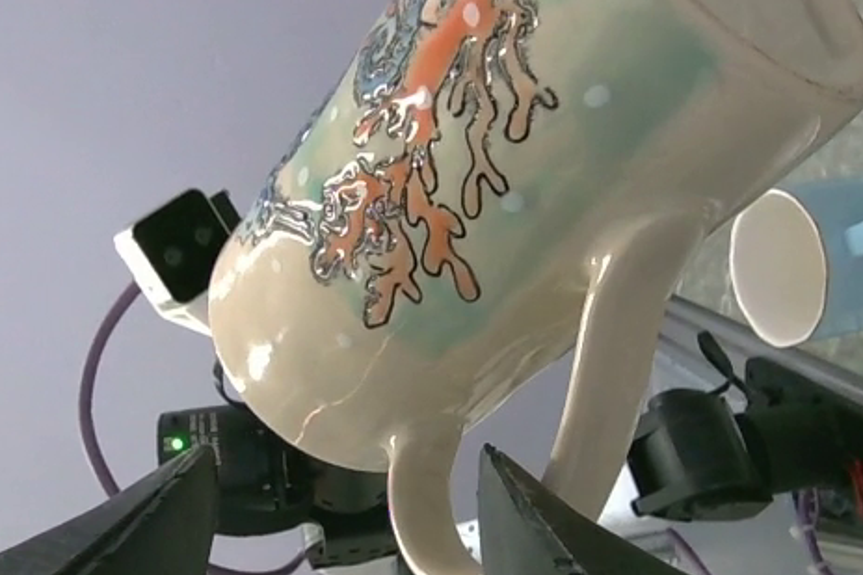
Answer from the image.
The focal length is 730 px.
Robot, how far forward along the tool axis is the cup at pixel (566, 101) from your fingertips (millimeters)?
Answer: 24 millimeters in the pointing direction.
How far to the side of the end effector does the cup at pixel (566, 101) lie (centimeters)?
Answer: I'd say 3.6 centimeters to the right.
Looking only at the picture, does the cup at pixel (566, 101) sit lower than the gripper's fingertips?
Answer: No.
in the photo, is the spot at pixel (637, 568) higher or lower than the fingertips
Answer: The spot at pixel (637, 568) is lower in the photo.
